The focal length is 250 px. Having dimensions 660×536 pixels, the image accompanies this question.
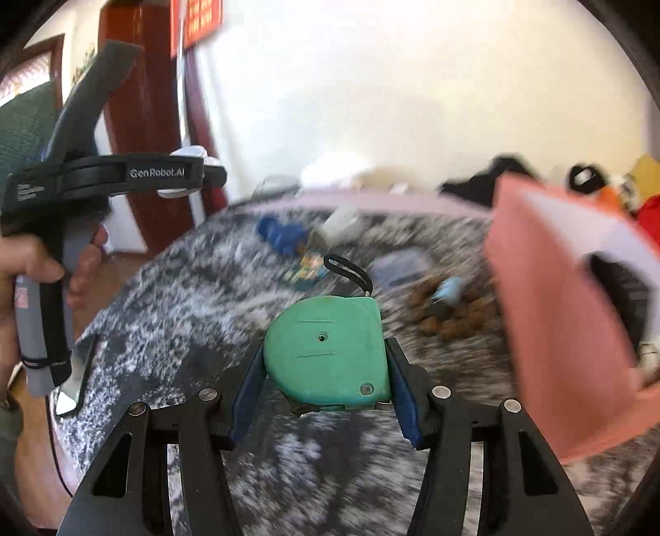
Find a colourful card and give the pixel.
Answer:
(307, 268)

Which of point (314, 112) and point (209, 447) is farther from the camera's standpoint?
point (314, 112)

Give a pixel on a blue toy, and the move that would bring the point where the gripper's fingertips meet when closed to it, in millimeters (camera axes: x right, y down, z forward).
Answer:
(281,235), offset (-69, -107, 265)

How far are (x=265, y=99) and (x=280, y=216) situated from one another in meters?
0.46

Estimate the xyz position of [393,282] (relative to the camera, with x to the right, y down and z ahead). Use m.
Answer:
(0.086, 0.003, 0.307)

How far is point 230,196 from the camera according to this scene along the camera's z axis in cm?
91.7

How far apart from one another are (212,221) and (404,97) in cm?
59.9

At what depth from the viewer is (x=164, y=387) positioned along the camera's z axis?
21.4 cm

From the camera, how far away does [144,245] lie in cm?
148.4

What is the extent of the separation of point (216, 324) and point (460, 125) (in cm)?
70.8

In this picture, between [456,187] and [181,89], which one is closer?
[456,187]

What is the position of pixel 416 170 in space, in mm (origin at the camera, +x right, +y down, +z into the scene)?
(259, -307, 634)

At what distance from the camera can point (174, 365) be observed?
238 mm

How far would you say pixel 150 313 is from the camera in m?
0.32

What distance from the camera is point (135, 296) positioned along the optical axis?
0.36 meters

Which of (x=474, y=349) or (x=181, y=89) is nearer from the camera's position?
(x=474, y=349)

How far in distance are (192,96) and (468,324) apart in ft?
3.53

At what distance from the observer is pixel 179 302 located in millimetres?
330

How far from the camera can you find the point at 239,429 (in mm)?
66

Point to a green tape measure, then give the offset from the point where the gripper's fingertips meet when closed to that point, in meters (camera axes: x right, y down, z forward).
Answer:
[330, 354], offset (0.002, -0.006, -0.030)
